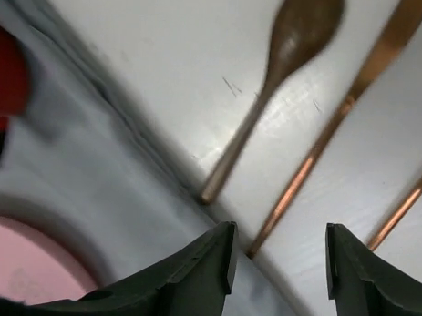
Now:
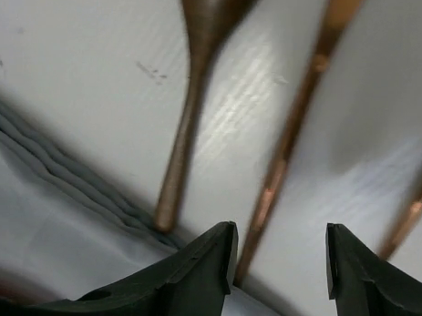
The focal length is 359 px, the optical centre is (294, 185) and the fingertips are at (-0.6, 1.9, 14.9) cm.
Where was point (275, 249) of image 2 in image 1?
[286, 233]
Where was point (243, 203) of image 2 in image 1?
[270, 192]
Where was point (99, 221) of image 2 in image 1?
[162, 185]
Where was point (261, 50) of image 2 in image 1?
[311, 86]
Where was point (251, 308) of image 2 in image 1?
[256, 277]
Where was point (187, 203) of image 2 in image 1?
[228, 185]
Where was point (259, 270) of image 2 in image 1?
[269, 249]
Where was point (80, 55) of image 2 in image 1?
[185, 65]
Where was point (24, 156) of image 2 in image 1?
[122, 125]
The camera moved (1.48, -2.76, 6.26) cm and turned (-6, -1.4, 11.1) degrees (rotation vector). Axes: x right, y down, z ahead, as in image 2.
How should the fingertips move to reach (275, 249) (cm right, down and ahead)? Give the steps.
Same point in image 1: (286, 233)
Lens distortion: small
Without the rotation = (286, 233) rotated by (6, 1.4, -11.1) degrees = (300, 195)
Parallax in y = 195 - 249 = -54 px
Pixels from centre = 195 - 185 = 10 px
Depth = (focal length · move down - pixels from centre · move ahead) / parallax = (359 · (-2.76) - 10 · 6.26) / (-54) = (-990.84 - 62.6) / (-54) = -1053.44 / (-54) = 19.5 cm
Right of the camera = (x - centre x) · depth / focal length = (275 - 294) · 19.5 / 359 = -1.0 cm
Down from the camera = (y - centre y) · depth / focal length = (249 - 185) · 19.5 / 359 = 3.5 cm
Offset = (right, down, depth) - fingertips = (-1.0, 3.5, 19.5) - (-0.6, 1.9, 14.9) = (-0.4, 1.6, 4.6) cm
Between the fingers? no
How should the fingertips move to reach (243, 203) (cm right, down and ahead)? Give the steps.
Same point in image 1: (270, 192)
Lens distortion: small
Without the rotation = (270, 192) rotated by (6, 1.4, -11.1) degrees = (277, 158)
Parallax in y = 158 - 203 = -45 px
Pixels from centre = 158 - 185 = -27 px
Depth = (focal length · move down - pixels from centre · move ahead) / parallax = (359 · (-2.76) - (-27) · 6.26) / (-45) = (-990.84 - (-169.02)) / (-45) = -821.82 / (-45) = 18.3 cm
Right of the camera = (x - centre x) · depth / focal length = (243 - 294) · 18.3 / 359 = -2.6 cm
Down from the camera = (y - centre y) · depth / focal length = (203 - 185) · 18.3 / 359 = 0.9 cm
Offset = (right, down, depth) - fingertips = (-2.6, 0.9, 18.3) - (-0.6, 1.9, 14.9) = (-2.0, -1.0, 3.4) cm
Between the fingers? no
